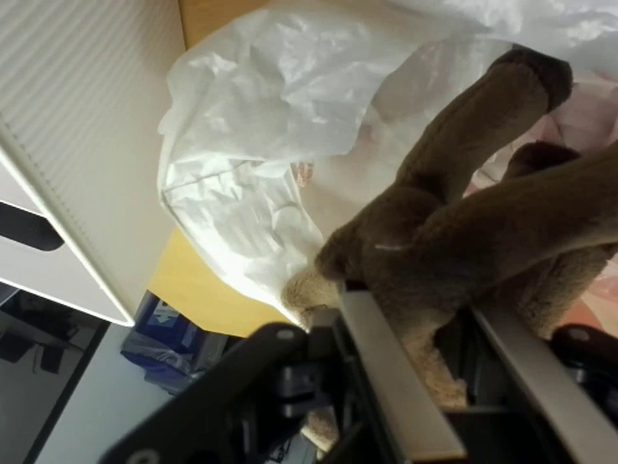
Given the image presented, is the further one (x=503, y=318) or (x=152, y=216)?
(x=152, y=216)

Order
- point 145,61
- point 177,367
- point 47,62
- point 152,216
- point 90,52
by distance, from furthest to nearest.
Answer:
point 177,367, point 152,216, point 145,61, point 90,52, point 47,62

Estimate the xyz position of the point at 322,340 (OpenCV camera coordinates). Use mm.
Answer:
(3, 26, 114)

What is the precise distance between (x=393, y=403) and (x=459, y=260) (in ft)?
0.16

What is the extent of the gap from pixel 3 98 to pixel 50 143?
37 mm

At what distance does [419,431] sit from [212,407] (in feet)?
0.12

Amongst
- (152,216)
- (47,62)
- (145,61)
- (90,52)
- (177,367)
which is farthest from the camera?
(177,367)

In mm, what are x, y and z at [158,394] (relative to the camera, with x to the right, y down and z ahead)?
(-1455, 1565, 4568)

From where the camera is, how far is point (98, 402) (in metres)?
4.09

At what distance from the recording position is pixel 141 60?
0.886 feet

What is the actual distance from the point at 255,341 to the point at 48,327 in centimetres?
530.4

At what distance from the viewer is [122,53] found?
0.810 feet

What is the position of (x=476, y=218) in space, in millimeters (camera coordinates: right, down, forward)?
(42, -3, 118)

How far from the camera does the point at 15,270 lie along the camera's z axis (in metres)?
0.41

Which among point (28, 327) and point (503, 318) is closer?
point (503, 318)

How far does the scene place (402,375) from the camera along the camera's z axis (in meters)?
0.09

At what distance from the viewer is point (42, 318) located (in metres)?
4.69

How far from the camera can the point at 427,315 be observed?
0.12m

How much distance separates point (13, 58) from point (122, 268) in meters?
0.18

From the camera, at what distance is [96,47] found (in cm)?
22.2

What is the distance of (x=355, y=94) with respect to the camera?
0.627 ft

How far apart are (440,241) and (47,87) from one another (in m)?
0.17
